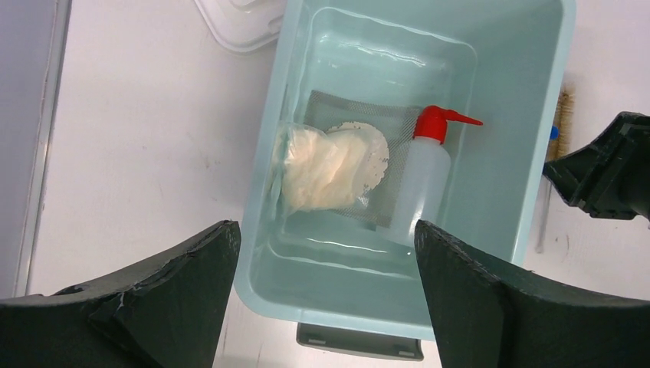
Looking down the gripper's axis, the fingertips are behind the white squeeze bottle at (427, 166) by 15 cm.
The teal bin at (466, 55) lies roughly 31 cm from the fingertips.
For alignment with the white squeeze bottle at (427, 166), the direction of travel is right.
